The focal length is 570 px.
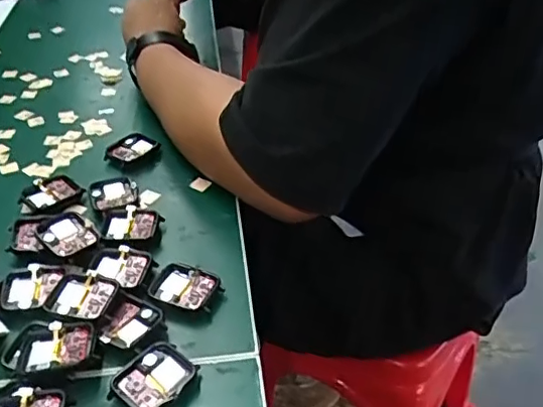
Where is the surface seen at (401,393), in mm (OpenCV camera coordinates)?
(172, 251, 750)

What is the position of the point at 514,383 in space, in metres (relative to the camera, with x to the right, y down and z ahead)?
(0.514, 0.381, 1.203)

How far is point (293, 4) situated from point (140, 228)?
20.2 cm

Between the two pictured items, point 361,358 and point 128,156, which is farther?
point 361,358

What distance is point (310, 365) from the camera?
75.9 centimetres

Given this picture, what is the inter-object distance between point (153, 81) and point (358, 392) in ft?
1.619

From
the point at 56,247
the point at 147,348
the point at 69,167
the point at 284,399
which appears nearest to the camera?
the point at 147,348

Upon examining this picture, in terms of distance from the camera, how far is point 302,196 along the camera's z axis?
467mm

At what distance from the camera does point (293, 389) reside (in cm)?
120.9

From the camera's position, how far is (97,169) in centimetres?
50.9

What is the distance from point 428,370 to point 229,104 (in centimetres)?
49.2

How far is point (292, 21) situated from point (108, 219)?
206 millimetres

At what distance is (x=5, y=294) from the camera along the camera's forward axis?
0.386 m

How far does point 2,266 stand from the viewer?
16.51 inches

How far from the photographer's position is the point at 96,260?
0.410m

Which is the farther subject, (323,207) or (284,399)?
(284,399)

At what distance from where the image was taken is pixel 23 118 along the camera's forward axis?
58.5 centimetres

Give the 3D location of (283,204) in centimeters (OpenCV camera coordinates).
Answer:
(0.9, 0.0, 43.2)

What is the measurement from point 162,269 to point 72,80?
349mm

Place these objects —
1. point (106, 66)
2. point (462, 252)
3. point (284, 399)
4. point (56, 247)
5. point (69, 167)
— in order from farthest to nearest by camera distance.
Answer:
point (284, 399) → point (106, 66) → point (462, 252) → point (69, 167) → point (56, 247)

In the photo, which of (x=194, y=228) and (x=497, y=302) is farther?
(x=497, y=302)

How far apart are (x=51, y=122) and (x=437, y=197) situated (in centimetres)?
40.6

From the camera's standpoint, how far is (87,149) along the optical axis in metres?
0.539
